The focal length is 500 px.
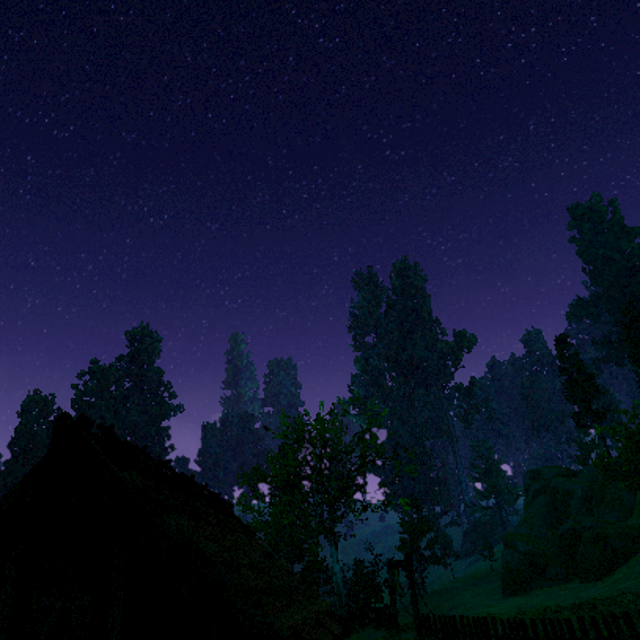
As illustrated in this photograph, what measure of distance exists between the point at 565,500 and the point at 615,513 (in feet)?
23.5

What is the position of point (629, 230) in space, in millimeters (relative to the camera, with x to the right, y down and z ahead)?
(47045, -13567, 78704)

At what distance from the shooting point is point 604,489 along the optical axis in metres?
52.9

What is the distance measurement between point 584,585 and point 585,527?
19.2 ft

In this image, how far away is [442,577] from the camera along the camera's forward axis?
8030 cm

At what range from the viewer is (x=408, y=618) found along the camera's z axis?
158 feet

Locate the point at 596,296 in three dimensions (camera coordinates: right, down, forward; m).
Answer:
(43.46, -3.62, 81.16)

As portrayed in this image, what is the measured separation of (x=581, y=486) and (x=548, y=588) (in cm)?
1537

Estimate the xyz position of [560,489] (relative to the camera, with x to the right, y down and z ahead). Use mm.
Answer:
(27004, 19211, 57813)

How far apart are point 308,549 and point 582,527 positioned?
31288mm

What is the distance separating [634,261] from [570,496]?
4014 cm

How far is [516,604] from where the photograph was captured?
38.5 metres

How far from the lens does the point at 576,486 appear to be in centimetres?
5578

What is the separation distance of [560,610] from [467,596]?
26975 mm

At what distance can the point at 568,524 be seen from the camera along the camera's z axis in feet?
151

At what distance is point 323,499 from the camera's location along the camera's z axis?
38.2m

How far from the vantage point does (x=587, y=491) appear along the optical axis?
179 feet

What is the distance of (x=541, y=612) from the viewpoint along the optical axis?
29385mm
